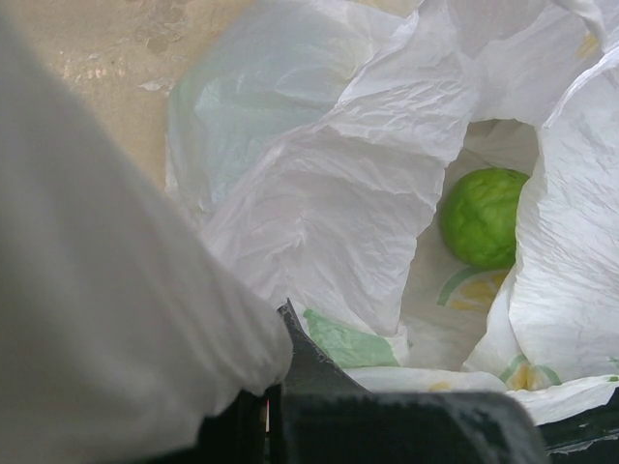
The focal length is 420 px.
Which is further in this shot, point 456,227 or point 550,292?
point 456,227

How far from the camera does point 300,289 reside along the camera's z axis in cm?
16.8

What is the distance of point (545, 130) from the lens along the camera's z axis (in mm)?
230

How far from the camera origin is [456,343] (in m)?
0.301

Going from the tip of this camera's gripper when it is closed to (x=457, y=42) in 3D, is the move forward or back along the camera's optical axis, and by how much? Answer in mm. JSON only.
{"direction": "forward", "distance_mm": 33}

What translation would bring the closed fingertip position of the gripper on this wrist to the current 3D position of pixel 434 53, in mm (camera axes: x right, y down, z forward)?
(66, -100, 28)

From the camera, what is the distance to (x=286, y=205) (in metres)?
0.169

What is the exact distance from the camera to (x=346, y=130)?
0.548 ft

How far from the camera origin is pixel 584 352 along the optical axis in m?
0.225

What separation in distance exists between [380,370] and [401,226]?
5.9cm

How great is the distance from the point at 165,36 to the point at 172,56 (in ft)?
0.048

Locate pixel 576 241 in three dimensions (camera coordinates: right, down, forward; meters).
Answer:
(0.149, 0.005, 0.235)

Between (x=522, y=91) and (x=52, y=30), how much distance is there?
0.962 feet

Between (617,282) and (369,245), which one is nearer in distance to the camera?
(369,245)

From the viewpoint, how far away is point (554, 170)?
0.233 m

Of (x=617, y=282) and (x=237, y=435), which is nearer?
(x=237, y=435)

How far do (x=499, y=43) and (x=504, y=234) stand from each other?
4.83 inches

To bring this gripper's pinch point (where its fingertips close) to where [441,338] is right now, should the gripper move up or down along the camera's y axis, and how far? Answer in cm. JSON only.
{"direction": "down", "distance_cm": 5.2}

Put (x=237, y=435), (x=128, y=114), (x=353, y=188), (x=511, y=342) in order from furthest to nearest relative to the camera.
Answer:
(x=128, y=114) > (x=511, y=342) > (x=353, y=188) > (x=237, y=435)

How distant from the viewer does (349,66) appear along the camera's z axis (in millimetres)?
211

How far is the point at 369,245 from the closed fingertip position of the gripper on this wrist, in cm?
5.0

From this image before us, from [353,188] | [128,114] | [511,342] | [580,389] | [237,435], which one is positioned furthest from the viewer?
[128,114]

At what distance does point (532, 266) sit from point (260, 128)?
0.562ft

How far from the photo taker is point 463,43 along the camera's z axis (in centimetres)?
18.3

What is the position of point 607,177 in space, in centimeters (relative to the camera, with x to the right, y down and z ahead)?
(16.4, -3.0, 23.3)

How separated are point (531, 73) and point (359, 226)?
115mm

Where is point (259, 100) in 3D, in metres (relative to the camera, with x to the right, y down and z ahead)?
(-0.027, -0.070, 0.220)
